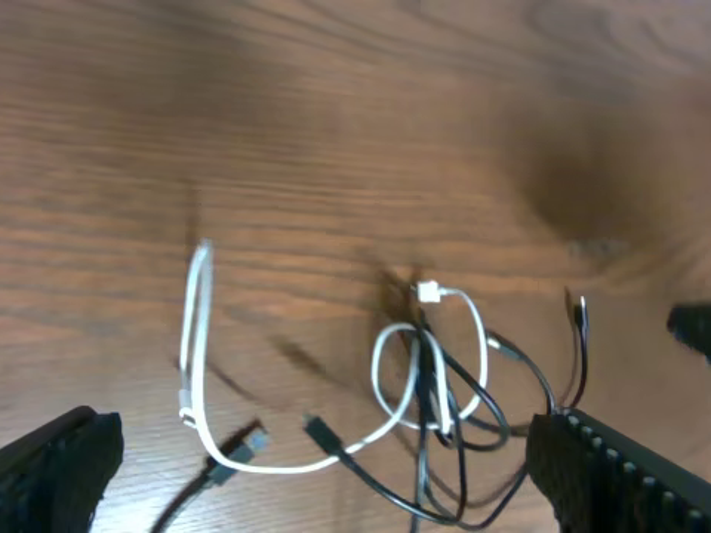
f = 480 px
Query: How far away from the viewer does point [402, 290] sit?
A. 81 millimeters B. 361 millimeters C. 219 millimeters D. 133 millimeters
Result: B
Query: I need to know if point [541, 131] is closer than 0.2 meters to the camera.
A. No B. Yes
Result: A
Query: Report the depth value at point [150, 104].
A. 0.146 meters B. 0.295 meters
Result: B
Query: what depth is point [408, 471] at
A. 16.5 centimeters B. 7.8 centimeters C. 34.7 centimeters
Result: C
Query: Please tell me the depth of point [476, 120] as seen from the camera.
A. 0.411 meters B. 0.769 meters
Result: A
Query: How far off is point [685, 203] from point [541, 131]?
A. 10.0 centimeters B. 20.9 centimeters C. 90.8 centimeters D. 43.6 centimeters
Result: B
